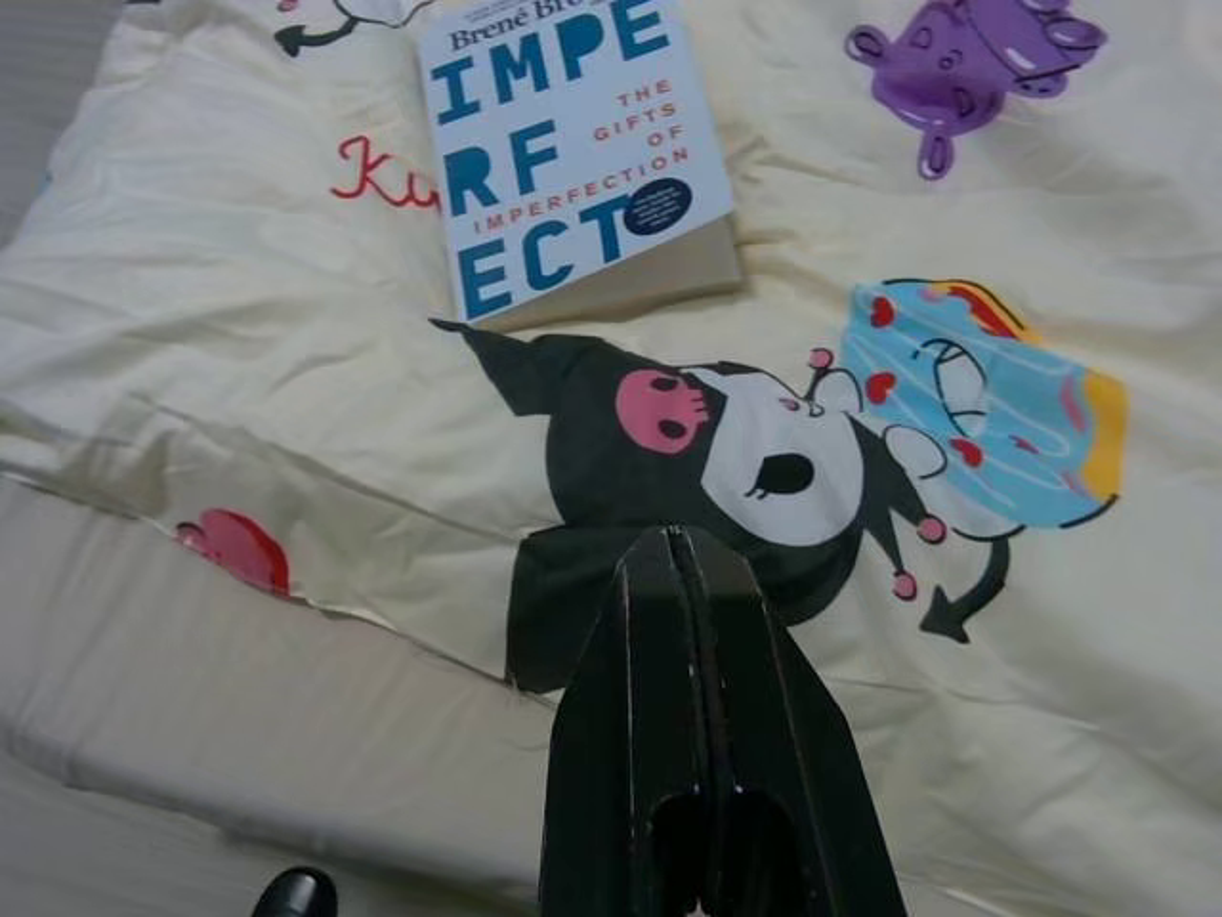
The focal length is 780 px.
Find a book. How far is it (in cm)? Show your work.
Position in the image: (587, 201)
Opposite edges: (440, 174), (714, 134)
Span in the image = √((714 − 440)² + (174 − 134)²) = 277 px
True span ≈ 14.0 cm
Distance from the camera = focal length × true span / span in the image = 780 × 14.0 / 277 = 39.4 cm
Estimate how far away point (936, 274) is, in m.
0.36
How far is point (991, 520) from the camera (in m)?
0.30
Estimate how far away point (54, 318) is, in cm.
35.7
